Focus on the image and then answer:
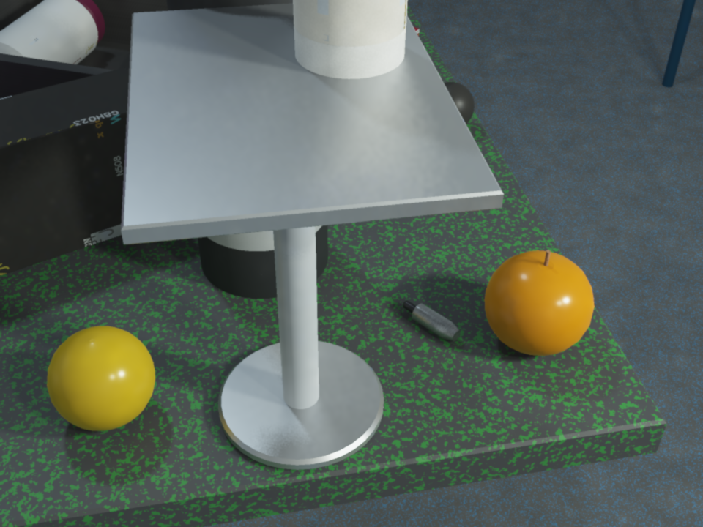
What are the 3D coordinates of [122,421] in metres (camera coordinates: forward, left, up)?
(0.462, 0.122, -0.084)

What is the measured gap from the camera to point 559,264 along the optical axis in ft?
1.659

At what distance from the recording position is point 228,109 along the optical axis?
355 millimetres

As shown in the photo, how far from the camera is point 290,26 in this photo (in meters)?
0.417

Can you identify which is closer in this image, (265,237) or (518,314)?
(518,314)

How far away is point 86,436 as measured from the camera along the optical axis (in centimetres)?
47.9

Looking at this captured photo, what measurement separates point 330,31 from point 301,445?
22.0 centimetres

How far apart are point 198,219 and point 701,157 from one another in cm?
191.2

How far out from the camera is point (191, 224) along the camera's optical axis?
0.972 ft

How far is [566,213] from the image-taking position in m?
1.818

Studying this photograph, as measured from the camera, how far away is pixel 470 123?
2.448 feet

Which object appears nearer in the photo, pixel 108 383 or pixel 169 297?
pixel 108 383

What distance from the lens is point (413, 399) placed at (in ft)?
1.646

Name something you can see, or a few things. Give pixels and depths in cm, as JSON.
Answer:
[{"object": "jar", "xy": [55, 31], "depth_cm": 75.6}]

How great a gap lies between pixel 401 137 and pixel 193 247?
30.3cm

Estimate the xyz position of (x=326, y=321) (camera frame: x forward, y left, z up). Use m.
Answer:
(0.552, 0.016, -0.037)

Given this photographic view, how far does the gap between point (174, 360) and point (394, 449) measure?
0.146 m

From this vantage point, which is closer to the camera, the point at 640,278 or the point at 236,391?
the point at 236,391
